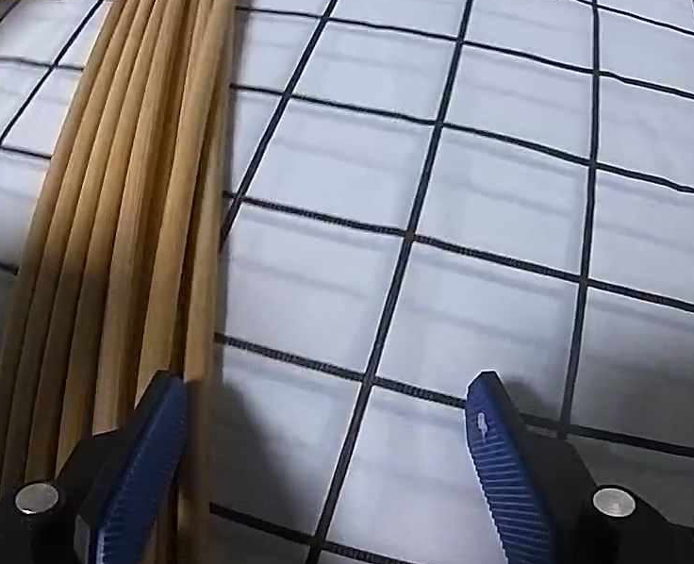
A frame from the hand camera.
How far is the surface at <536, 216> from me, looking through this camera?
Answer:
0.150 metres.
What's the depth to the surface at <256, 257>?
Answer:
0.147 metres.
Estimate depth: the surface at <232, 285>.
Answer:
0.144 metres.
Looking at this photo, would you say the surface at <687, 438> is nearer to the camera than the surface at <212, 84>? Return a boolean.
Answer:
True
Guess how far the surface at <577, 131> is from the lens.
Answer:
0.161 metres.
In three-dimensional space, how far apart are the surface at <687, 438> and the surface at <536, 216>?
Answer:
0.071 metres.
